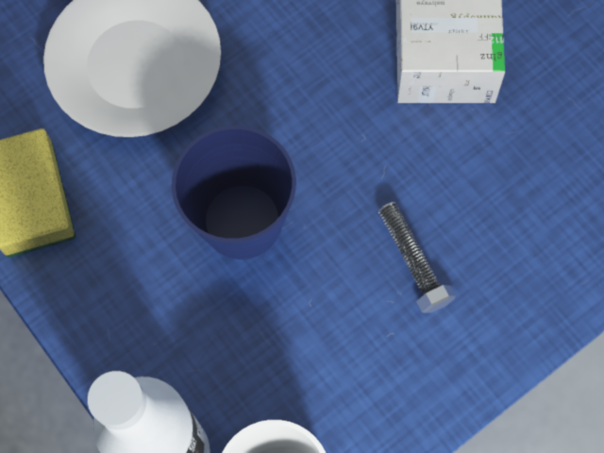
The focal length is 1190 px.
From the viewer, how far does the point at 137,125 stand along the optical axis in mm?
943

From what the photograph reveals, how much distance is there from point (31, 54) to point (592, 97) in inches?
18.09

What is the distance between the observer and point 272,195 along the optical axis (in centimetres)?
92.7

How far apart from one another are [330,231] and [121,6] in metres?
0.259

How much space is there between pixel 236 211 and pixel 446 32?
0.214m

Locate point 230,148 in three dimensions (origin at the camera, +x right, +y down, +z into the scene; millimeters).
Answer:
(-53, -58, 887)

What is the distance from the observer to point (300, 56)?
3.201ft

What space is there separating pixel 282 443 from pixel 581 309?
25.1 centimetres

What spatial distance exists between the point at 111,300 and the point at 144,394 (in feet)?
0.829

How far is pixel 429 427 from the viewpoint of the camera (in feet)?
2.881

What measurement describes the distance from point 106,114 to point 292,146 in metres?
0.150

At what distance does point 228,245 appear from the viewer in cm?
85.2

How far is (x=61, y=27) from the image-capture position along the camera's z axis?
969 mm

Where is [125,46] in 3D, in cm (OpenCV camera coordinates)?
(-14.5, -14.7, 97.8)

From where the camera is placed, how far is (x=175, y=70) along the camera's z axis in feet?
3.182

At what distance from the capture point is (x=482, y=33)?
2.995ft

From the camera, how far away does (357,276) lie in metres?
0.916

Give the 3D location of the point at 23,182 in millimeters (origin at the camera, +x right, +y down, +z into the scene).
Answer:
(-213, -34, 914)
